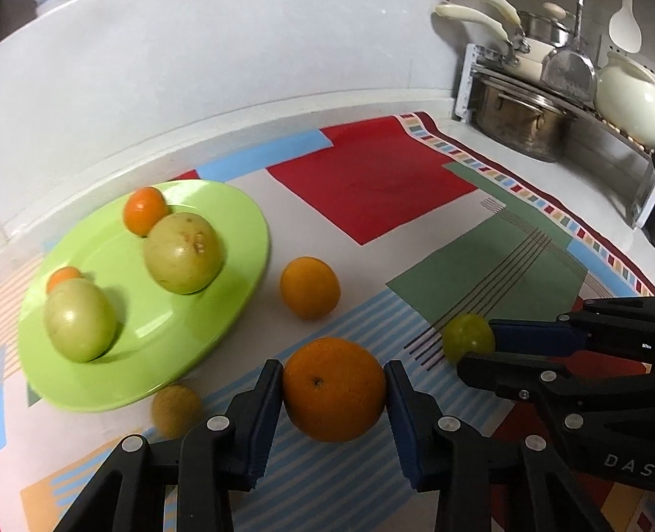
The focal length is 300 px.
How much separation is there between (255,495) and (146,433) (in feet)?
0.217

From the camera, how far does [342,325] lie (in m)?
0.169

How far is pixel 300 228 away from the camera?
23.3 cm

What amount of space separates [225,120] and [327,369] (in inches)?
11.83

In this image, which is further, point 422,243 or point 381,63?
point 381,63

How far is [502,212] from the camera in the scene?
26.4 cm

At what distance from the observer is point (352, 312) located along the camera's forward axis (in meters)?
0.175

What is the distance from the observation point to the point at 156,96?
229mm

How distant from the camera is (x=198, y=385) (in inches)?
5.45

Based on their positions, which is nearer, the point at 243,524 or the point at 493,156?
the point at 243,524

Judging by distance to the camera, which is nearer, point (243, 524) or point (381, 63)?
point (243, 524)

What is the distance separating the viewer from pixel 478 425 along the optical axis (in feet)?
0.401

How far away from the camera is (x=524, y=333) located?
129 millimetres

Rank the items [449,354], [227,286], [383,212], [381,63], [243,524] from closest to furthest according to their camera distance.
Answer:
[243,524]
[449,354]
[227,286]
[383,212]
[381,63]

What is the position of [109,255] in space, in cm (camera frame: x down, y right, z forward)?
(-1.3, -18.2, 20.2)

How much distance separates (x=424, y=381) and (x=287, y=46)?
0.359 meters

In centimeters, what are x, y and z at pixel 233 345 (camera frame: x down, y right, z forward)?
(4.4, -5.3, 15.7)

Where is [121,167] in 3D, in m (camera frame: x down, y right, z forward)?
(-0.107, -0.213, 0.244)

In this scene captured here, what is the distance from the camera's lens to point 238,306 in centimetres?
15.5

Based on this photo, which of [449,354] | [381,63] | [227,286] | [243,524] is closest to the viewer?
[243,524]

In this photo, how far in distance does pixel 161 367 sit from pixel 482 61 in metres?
0.638

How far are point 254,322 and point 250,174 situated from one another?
18.2 cm

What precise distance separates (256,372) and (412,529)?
0.111 m
